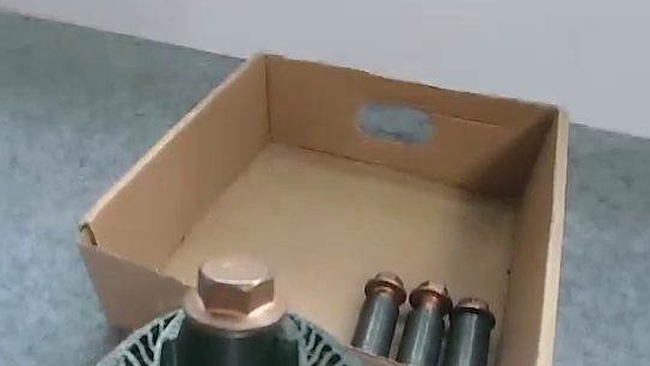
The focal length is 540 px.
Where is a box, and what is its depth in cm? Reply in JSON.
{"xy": [270, 174], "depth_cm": 35.8}
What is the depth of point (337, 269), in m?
0.30
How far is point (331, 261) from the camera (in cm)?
30.5
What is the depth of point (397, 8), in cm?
40.5
